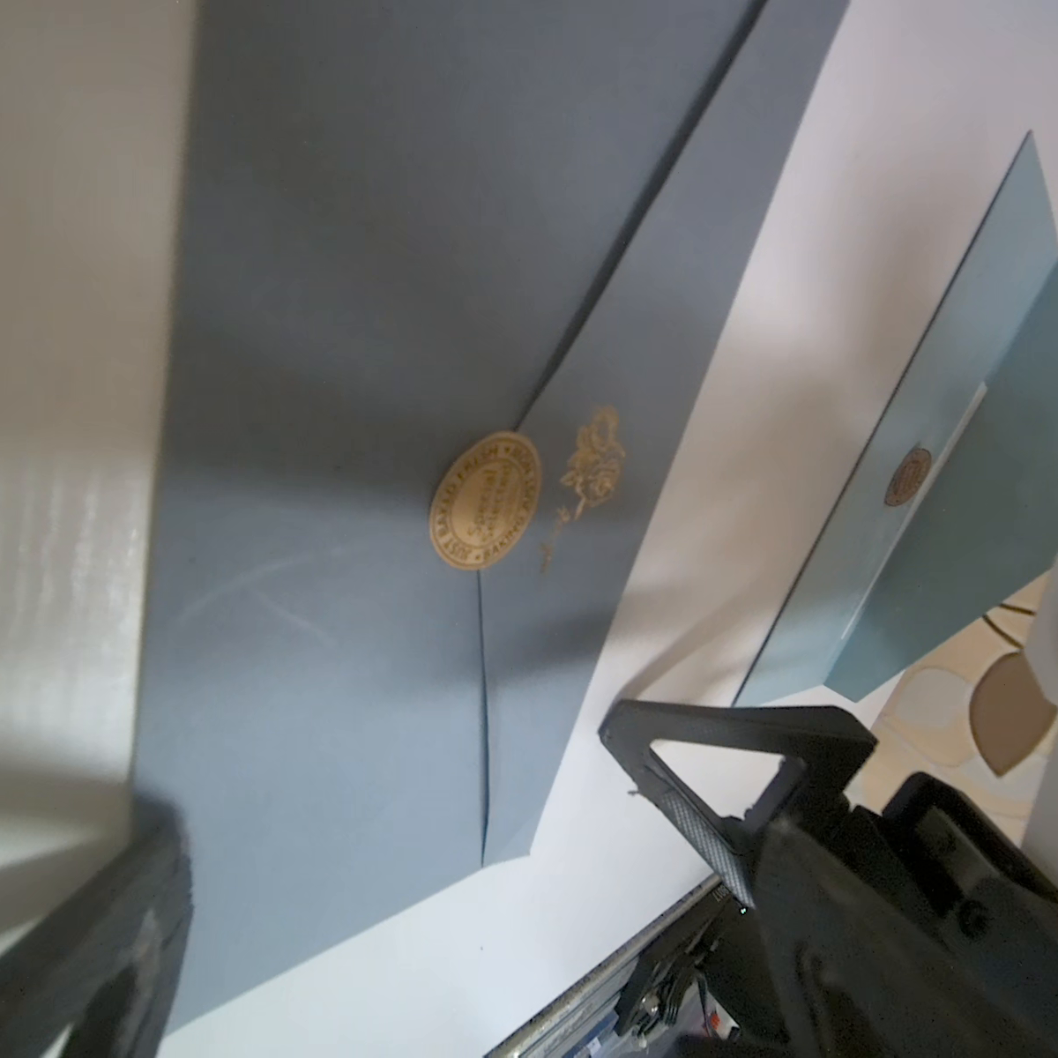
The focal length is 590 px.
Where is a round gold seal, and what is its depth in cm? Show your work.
Pixel: (492, 482)
Edge pixels: (447, 563), (525, 437)
Size in pixels = √((525 - 447)² + (563 - 437)²) = 148 px
Real size ≈ 2.7 cm
Depth = focal length × real size / size in pixels = 590 × 2.7 / 148 = 10.8 cm
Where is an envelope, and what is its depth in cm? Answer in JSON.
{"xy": [480, 185], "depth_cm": 8.4}
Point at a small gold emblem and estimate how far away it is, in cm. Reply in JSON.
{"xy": [598, 457], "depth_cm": 12.7}
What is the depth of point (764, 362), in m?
0.152
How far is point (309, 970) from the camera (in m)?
0.145
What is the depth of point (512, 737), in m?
0.155
